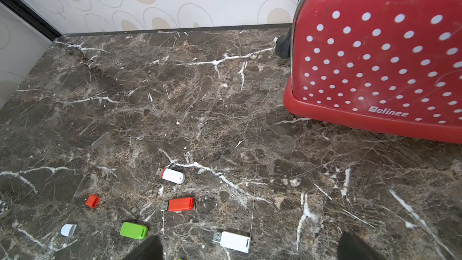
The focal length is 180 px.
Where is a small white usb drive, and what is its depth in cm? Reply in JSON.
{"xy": [233, 241], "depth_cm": 25.4}
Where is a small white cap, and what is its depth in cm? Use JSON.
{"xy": [67, 231], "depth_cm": 31.2}
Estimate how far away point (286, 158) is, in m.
0.291
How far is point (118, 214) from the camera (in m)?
0.312
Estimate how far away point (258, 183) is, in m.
0.285
